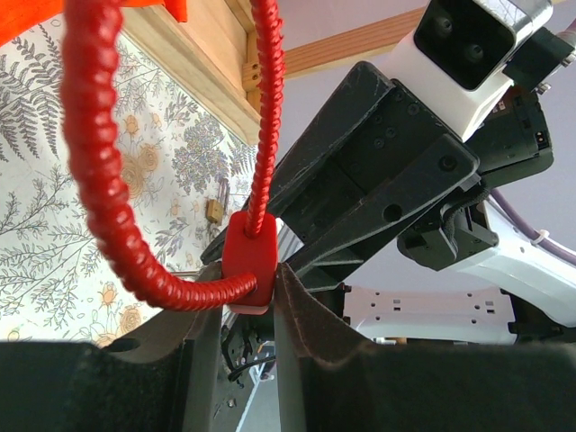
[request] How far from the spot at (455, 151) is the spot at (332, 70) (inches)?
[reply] 22.5
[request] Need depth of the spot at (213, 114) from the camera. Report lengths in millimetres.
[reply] 552
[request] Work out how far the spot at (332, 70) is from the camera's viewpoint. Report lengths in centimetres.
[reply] 70.4
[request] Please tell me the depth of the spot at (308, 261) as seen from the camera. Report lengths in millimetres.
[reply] 181
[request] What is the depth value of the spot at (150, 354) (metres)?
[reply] 0.062
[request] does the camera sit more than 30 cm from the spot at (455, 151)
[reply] Nope
